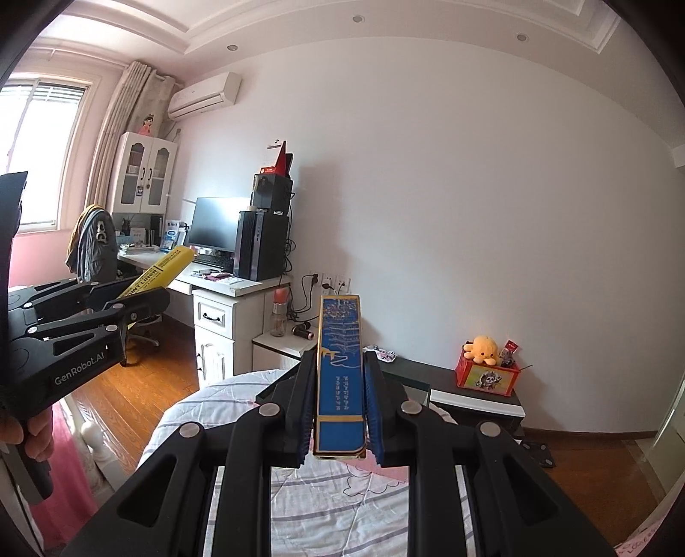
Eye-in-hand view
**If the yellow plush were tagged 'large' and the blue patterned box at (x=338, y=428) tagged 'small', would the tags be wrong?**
no

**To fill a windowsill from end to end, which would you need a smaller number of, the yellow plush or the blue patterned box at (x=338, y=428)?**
the yellow plush

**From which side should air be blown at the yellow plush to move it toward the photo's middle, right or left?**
right

